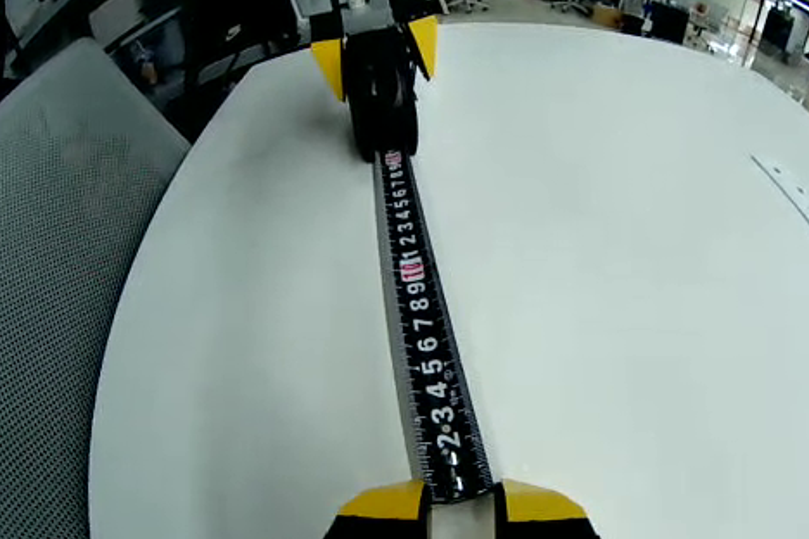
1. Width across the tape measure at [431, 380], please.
That'd be about 27 mm.
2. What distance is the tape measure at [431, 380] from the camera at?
Close to 139 mm.
